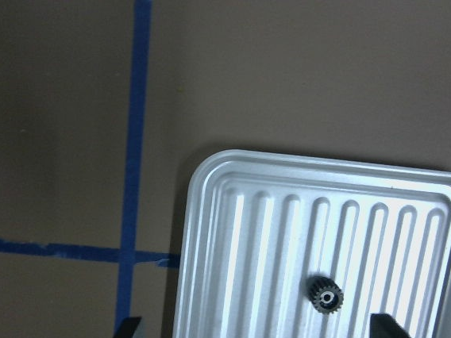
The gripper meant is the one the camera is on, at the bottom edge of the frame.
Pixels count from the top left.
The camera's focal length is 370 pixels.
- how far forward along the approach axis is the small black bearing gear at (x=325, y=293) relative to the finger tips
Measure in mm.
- About 87 mm along the axis.
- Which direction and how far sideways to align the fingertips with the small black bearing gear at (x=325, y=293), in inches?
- Just about 2 in right.
